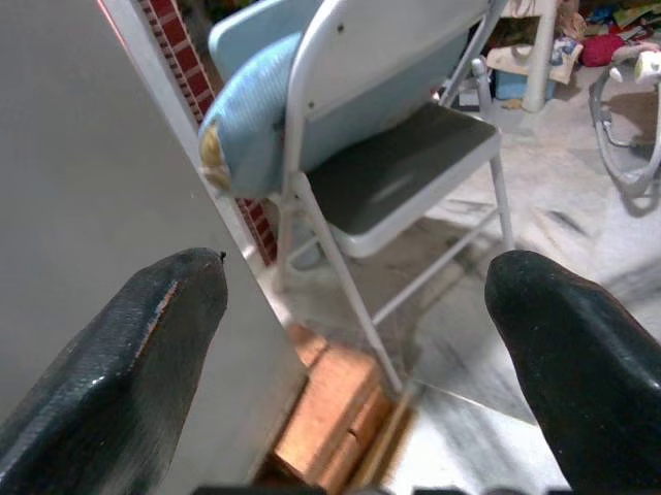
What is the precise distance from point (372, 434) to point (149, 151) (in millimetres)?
612

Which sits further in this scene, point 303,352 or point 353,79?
point 303,352

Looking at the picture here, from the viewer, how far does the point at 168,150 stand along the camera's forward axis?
0.381 metres

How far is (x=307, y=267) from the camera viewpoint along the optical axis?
1.141m

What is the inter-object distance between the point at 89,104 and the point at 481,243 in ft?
3.107

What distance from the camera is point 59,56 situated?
293mm

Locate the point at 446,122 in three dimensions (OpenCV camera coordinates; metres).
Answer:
(0.210, -0.230, 0.784)

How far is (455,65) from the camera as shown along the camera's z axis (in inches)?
29.31

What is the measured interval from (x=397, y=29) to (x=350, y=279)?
36.8cm

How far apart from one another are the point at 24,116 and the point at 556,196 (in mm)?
1183

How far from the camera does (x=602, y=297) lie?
0.071 metres

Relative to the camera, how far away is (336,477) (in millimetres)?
665

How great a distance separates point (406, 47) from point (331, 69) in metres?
0.134

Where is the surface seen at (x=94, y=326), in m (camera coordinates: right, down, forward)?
(-0.037, 0.012, 0.065)

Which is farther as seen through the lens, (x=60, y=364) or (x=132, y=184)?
(x=132, y=184)

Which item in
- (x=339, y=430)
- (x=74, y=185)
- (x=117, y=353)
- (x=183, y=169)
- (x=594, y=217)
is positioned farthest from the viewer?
(x=594, y=217)

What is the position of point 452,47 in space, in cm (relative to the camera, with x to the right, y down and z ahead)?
(18.7, -31.1, 66.0)

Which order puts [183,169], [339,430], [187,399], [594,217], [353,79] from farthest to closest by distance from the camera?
[594,217] → [339,430] → [353,79] → [183,169] → [187,399]

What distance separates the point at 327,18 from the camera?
1.315ft

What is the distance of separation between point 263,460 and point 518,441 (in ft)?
1.474

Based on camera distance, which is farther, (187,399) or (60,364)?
(187,399)

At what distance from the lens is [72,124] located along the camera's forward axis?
308 mm

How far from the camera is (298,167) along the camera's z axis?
0.563m
